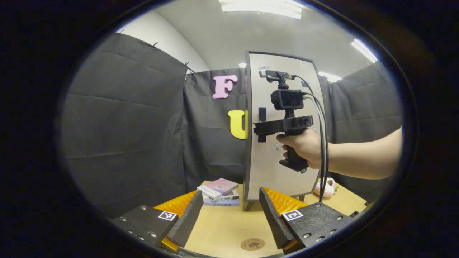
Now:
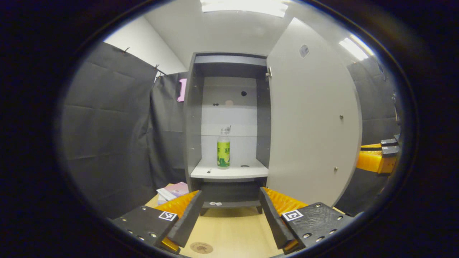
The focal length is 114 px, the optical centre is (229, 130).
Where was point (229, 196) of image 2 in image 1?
hidden
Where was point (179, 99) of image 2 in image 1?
[215, 96]
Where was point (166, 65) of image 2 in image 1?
[193, 64]
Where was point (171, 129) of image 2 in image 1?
[207, 126]
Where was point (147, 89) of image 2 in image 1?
[180, 85]
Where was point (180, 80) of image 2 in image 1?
[214, 77]
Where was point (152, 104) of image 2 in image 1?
[187, 101]
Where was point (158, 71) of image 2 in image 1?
[188, 69]
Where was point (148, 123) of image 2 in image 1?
[182, 119]
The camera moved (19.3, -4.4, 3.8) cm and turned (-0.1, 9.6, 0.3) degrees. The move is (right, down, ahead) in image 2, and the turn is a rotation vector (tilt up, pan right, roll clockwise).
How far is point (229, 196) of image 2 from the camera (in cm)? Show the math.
Same point in image 1: hidden, so can't triangulate
Depth ≈ 58.5 cm
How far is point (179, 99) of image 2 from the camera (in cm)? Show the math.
Same point in image 1: (215, 96)
Lens distortion: too large to triangulate
Depth ≈ 116.7 cm
